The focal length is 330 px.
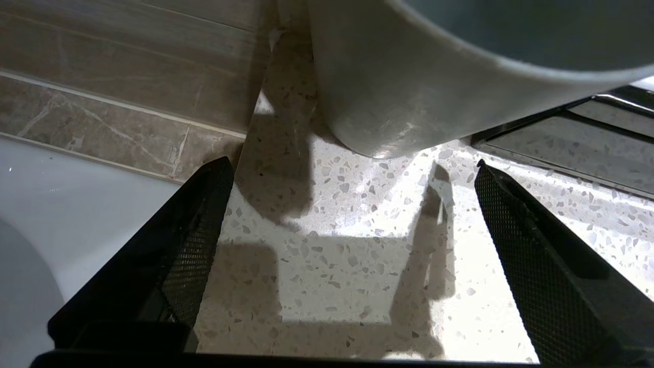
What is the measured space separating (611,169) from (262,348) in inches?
6.52

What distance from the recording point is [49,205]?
1.219 feet

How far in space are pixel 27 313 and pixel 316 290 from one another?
433 mm

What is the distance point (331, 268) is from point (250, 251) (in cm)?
3.7

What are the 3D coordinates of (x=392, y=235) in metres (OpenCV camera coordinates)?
(0.030, 0.022, 0.151)

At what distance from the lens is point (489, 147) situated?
0.147m

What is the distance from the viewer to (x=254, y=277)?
0.146 metres

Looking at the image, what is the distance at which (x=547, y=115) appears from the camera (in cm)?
10.3

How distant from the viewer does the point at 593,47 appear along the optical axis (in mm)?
74

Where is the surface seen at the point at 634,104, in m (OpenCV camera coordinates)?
(0.084, -0.023, 0.089)

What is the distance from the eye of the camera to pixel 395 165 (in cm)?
15.4

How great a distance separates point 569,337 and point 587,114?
6.4 cm

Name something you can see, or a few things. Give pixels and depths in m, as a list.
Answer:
- grey cup (409, 87): 0.059 m

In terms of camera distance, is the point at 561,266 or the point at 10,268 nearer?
the point at 561,266

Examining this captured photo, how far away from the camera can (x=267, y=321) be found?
14.4 centimetres

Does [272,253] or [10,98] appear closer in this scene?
[272,253]

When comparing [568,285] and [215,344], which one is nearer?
[568,285]

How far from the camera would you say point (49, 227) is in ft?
1.210
